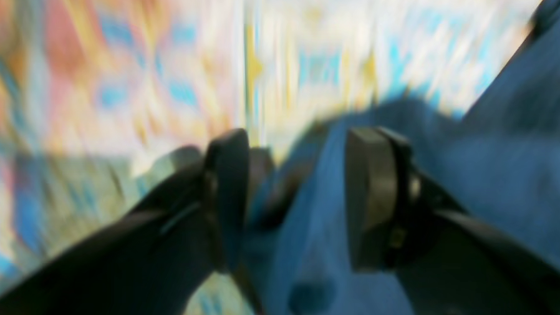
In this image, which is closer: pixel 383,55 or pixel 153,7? pixel 153,7
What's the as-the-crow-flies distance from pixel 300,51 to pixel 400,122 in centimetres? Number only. 7.3
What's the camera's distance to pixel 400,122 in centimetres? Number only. 20.2
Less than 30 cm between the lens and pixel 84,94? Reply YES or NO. YES
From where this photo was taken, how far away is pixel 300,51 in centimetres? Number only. 19.5
